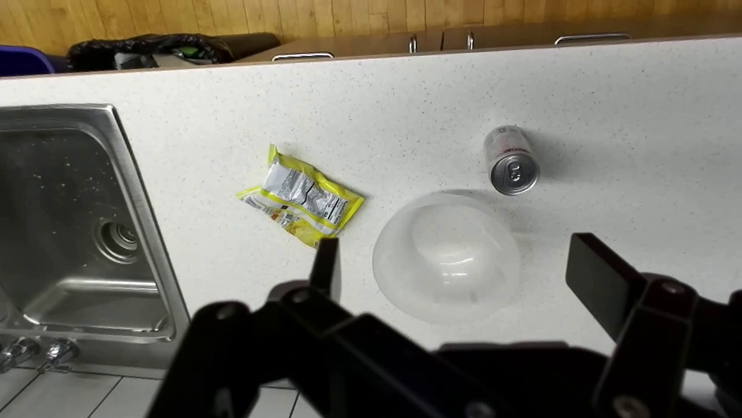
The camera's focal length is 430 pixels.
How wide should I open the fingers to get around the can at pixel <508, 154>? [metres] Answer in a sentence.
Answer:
To grasp the can at pixel <508, 154>, the gripper must open about 0.052 metres.
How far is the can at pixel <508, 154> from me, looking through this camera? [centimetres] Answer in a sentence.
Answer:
Looking through the camera, the can at pixel <508, 154> is about 48.1 centimetres away.
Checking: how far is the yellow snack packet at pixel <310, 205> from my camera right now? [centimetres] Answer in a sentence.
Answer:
The estimated depth of the yellow snack packet at pixel <310, 205> from the camera is 60.9 centimetres.
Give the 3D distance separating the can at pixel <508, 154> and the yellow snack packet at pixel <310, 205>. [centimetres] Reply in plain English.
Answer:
Straight-line distance, the can at pixel <508, 154> to the yellow snack packet at pixel <310, 205>: 28.1 centimetres.
